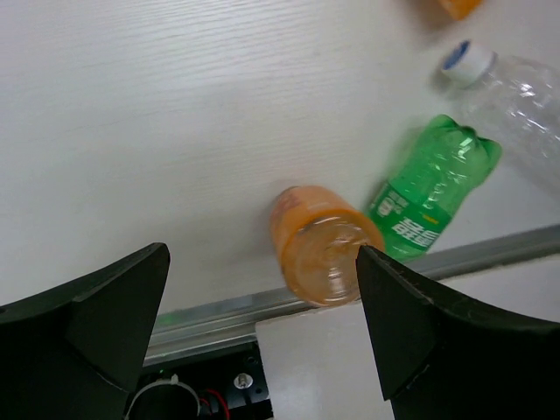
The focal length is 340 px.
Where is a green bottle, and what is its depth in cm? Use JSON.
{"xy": [451, 161], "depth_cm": 25.3}
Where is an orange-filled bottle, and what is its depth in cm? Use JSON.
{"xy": [318, 231], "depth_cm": 19.3}
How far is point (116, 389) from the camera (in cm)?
10.3
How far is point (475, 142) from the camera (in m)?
0.25
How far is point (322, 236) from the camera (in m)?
0.19
